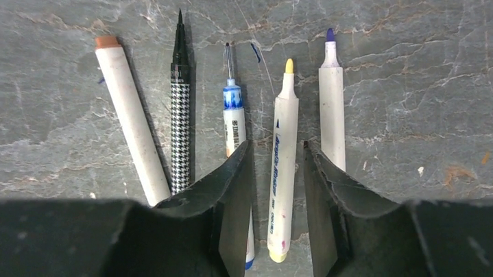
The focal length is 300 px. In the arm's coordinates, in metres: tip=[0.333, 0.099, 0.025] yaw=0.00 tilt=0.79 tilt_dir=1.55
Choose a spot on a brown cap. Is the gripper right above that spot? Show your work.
Brown cap: pixel (106, 40)
Where the gripper would land: (278, 142)
Offset right in the image ≈ -0.091 m
Offset up in the image ≈ 0.054 m
Image right, in the arm's axes = (cos(yaw), sin(yaw)) = (cos(0.00), sin(0.00)) = (1.000, 0.000)
Image up, in the arm's axes = (-sin(yaw), cos(yaw)) = (0.000, 1.000)
Move = offset right × image right + offset up × image up = -0.091 × (1.000, 0.000) + 0.054 × (0.000, 1.000) = (-0.091, 0.054) m
Target = tip + move = (0.333, 0.099) + (-0.091, 0.054) = (0.242, 0.153) m
Distance to move = √((-0.091)² + 0.054²) = 0.106 m
Lined up (within 0.02 m)? 0.106 ≥ 0.02, so no
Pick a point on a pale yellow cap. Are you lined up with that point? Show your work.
Pale yellow cap: pixel (278, 258)
Where the gripper would land: (278, 142)
Offset right in the image ≈ 0.000 m
Offset up in the image ≈ -0.066 m
Image right, in the arm's axes = (cos(yaw), sin(yaw)) = (cos(0.00), sin(0.00)) = (1.000, 0.000)
Image up, in the arm's axes = (-sin(yaw), cos(yaw)) = (0.000, 1.000)
Move = offset right × image right + offset up × image up = 0.000 × (1.000, 0.000) + (-0.066) × (0.000, 1.000) = (0.000, -0.066) m
Target = tip + move = (0.333, 0.099) + (0.000, -0.066) = (0.333, 0.033) m
Distance to move = √(0.000² + (-0.066)²) = 0.066 m
Lined up (within 0.02 m)? 0.066 ≥ 0.02, so no
